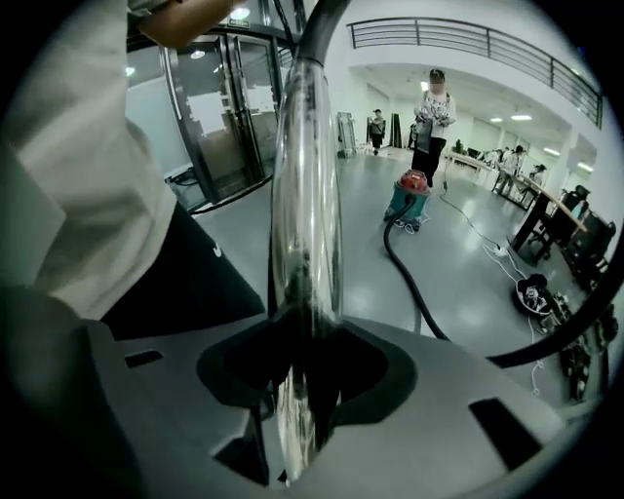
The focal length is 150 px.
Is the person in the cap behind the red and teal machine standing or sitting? The person is standing.
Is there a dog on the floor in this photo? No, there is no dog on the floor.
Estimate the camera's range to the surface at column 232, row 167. 200 centimetres
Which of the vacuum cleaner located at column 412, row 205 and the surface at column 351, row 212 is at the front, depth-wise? The vacuum cleaner located at column 412, row 205
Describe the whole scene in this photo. A wide, round-edged view shows a bright indoor space with a smooth grey floor, glass doors on the left and a railing along an upper level. A shiny metal tube held by a gripper fills the middle of the foreground, and someone in a light top and dark bottoms is close by on the left. Further back, a person in a cap stands behind a red and teal machine with a black hose, with other people and cluttered tables beyond.
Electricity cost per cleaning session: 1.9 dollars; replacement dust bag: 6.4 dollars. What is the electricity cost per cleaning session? The electricity cost per cleaning session is 1.9 dollars.
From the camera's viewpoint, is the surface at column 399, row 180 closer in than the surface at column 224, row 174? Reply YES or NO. YES
